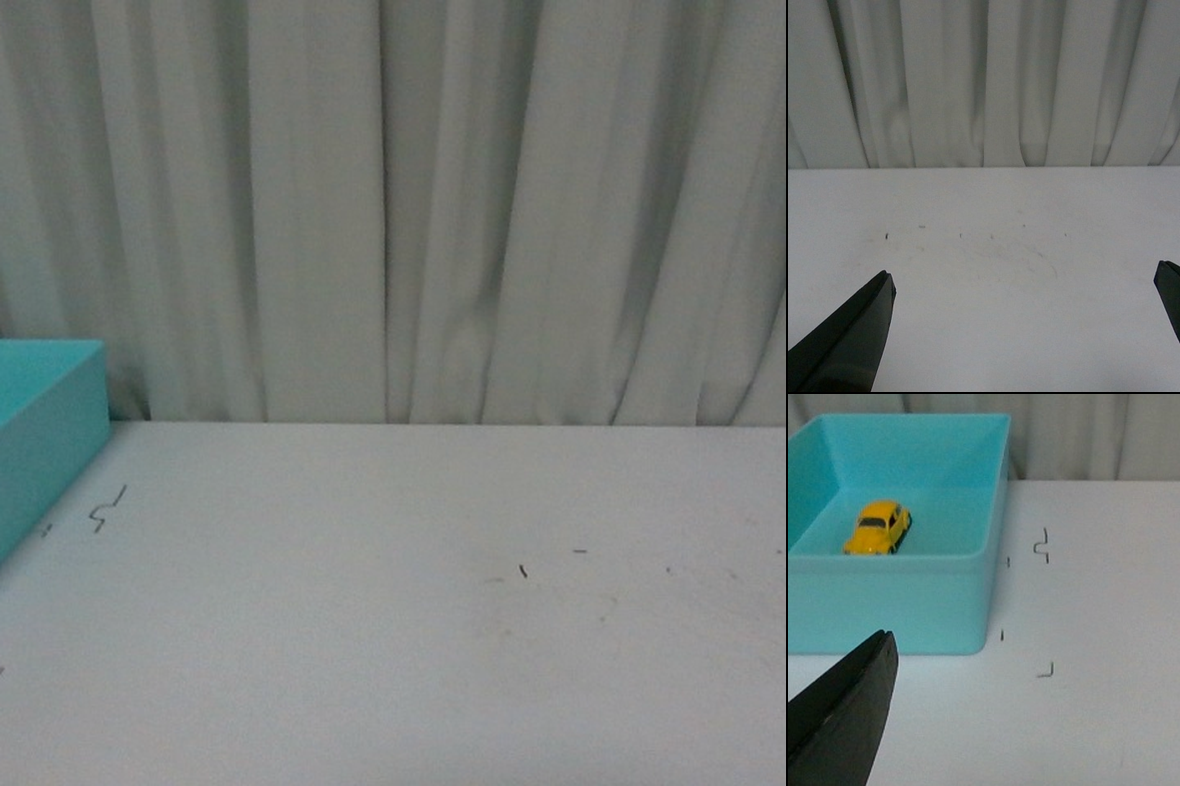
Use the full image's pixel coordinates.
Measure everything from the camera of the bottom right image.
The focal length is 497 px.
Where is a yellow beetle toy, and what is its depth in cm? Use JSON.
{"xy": [877, 529], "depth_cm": 49.7}
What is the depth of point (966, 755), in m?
0.353
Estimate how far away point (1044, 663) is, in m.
0.427
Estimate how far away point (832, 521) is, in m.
0.584
